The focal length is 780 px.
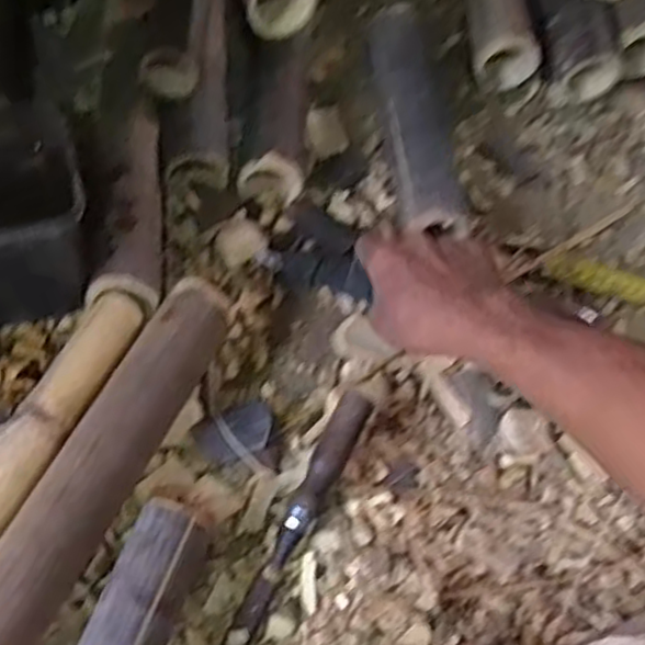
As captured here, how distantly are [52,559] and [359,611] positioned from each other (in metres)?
0.20

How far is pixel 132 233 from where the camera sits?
594mm

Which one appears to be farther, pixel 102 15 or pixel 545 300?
pixel 102 15

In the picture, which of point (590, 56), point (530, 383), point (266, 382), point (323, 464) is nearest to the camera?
point (530, 383)

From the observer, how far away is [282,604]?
1.663 feet

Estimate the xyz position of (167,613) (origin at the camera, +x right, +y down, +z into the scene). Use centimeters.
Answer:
(-9.4, 17.8, 45.1)

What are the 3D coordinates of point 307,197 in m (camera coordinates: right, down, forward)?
(-0.015, -0.106, 0.696)

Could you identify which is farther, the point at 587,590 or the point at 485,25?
the point at 485,25

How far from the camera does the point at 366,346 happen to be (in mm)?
625

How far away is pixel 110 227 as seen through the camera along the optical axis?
587 mm

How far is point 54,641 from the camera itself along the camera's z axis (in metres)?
0.47

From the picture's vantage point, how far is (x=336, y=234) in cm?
67.2

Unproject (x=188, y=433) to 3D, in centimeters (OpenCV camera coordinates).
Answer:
(-10.0, 8.3, 56.4)

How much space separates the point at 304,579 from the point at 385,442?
0.12 meters

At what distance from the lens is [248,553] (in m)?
0.53

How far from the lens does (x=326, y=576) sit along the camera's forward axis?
0.52 m

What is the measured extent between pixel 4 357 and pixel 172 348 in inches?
5.78

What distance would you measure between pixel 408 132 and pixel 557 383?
1.057 feet

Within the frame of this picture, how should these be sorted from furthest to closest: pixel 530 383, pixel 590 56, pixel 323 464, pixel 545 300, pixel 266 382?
pixel 590 56 → pixel 545 300 → pixel 266 382 → pixel 323 464 → pixel 530 383

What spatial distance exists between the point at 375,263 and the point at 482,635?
0.872ft

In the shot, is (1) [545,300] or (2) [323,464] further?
(1) [545,300]

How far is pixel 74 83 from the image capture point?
75.2 centimetres

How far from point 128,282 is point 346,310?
0.607ft
